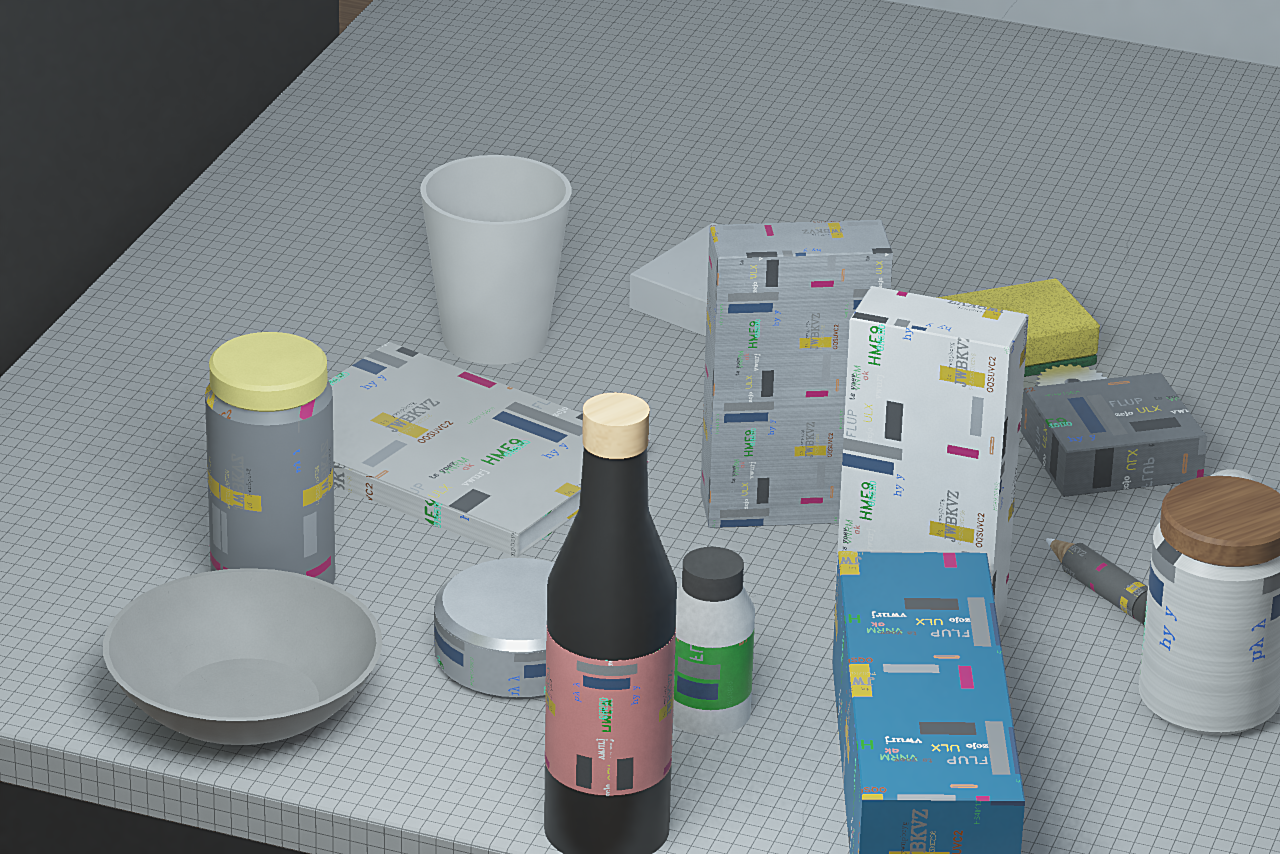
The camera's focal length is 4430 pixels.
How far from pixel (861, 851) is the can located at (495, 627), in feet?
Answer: 0.8
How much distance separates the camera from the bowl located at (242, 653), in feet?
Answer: 7.3
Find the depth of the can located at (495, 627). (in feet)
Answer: 7.2
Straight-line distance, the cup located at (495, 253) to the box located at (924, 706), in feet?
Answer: 1.6
